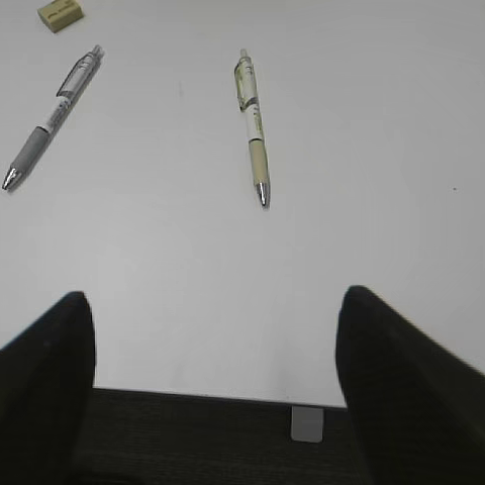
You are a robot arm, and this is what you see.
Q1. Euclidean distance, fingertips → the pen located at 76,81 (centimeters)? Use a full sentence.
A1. The distance from the fingertips to the pen located at 76,81 is 32.8 cm.

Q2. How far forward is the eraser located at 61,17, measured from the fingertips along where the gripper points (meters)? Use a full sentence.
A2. Along where the gripper points, the separation between its tips and the eraser located at 61,17 is 0.361 m.

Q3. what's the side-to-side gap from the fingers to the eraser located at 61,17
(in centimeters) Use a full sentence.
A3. The lateral shift required before the jaws line up with the eraser located at 61,17 is 12.6 cm left.

